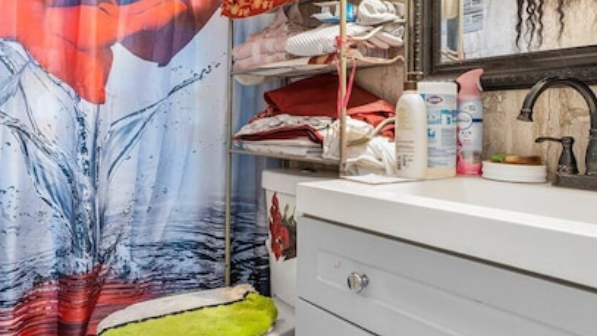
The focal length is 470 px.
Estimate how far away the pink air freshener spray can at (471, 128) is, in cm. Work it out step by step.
Edges: (470, 69), (470, 175)
Real size ≈ 24.5 cm
Size in the image = 175 - 69 = 106 px
Depth = focal length * real size / size in the image = 470 * 24.5 / 106 = 108.6 cm
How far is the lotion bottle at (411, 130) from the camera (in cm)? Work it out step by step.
Edges: (411, 81), (410, 179)
Real size ≈ 21.6 cm
Size in the image = sqrt((411 - 410)^2 + (179 - 81)^2) = 98 px
Depth = focal length * real size / size in the image = 470 * 21.6 / 98 = 103.6 cm
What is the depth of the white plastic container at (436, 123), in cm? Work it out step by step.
Edges: (436, 81), (436, 178)
Real size ≈ 22.0 cm
Size in the image = 178 - 81 = 97 px
Depth = focal length * real size / size in the image = 470 * 22.0 / 97 = 106.6 cm
